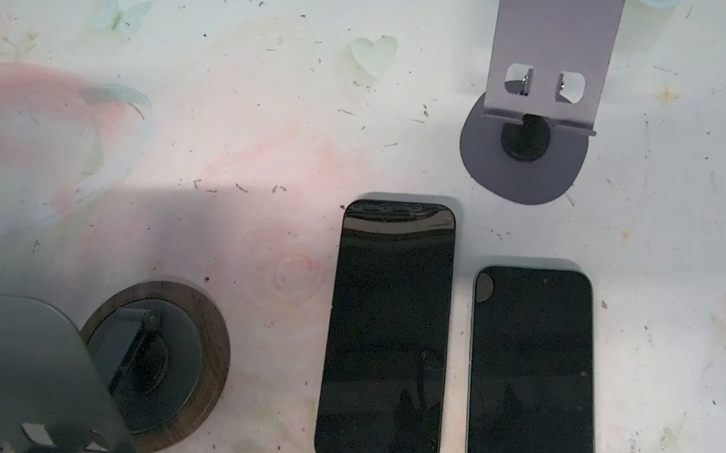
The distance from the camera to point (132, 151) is 32.9 centimetres.
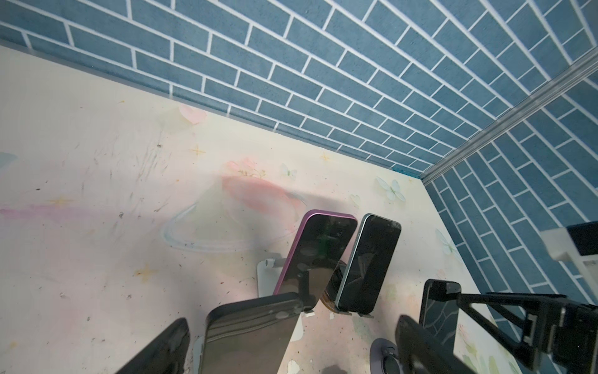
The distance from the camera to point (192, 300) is 27.4 centimetres.
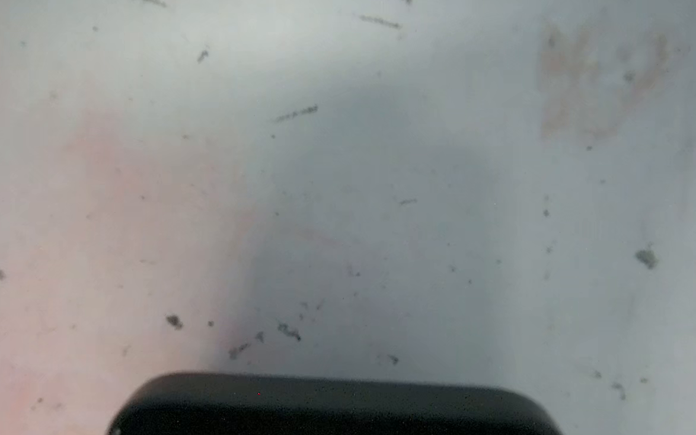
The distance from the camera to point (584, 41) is 9.4 centimetres.
